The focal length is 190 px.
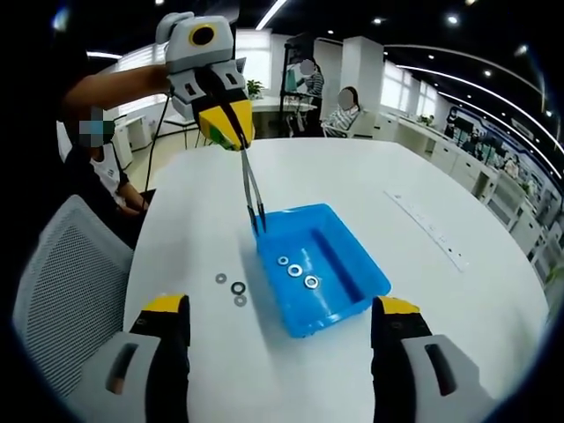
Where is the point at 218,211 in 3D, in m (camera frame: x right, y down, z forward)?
(-0.124, -0.009, 0.346)

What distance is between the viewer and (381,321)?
0.082 metres

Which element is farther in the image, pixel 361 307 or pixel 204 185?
pixel 204 185

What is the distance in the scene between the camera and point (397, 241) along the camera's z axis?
0.303m

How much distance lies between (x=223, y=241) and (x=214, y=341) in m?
0.160

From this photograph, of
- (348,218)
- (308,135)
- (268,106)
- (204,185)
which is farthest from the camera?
(308,135)

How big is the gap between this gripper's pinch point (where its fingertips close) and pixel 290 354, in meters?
0.097

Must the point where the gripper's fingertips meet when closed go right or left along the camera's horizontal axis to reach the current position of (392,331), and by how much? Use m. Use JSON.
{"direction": "right", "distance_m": 0.051}

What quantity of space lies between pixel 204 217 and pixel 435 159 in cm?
274.1

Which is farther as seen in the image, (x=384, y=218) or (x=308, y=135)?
(x=308, y=135)

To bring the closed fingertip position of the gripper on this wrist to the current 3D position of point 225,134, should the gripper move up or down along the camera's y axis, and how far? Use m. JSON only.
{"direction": "up", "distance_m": 0.127}

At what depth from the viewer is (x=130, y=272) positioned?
21.4 centimetres

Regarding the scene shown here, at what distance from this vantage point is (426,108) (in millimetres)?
3895

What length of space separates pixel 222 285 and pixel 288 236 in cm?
12.7

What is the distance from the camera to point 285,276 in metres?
0.241

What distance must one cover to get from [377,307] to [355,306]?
0.069 metres

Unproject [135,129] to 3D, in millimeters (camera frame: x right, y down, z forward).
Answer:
(-3018, -1749, 2599)

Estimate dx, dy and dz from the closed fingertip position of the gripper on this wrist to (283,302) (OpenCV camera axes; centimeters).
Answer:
(-0.4, 2.2, 4.0)

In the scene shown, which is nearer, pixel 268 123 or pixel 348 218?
pixel 348 218

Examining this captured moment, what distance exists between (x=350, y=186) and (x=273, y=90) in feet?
13.237

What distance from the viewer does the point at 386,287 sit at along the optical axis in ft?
0.573

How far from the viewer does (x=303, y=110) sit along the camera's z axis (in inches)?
78.00

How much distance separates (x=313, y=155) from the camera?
1.949 feet

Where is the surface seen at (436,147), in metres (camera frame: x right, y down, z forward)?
(2.044, -0.907, 1.729)

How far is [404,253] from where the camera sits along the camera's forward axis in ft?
0.914

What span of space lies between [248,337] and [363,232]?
0.851 ft

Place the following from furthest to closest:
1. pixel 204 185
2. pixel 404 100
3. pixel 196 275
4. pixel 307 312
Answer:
pixel 404 100 > pixel 204 185 > pixel 196 275 > pixel 307 312
